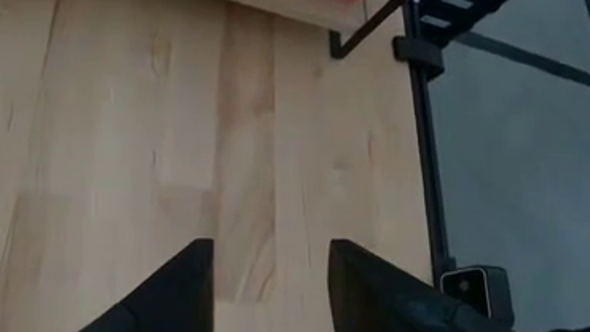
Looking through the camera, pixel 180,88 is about 0.399 m away.
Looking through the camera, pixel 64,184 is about 0.331 m away.
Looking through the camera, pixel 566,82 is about 2.209 m away.
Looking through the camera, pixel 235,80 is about 0.427 m away.
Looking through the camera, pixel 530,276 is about 1.719 m away.
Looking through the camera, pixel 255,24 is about 0.458 m away.
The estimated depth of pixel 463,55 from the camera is 1.961 m.
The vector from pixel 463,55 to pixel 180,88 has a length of 1.740 m.
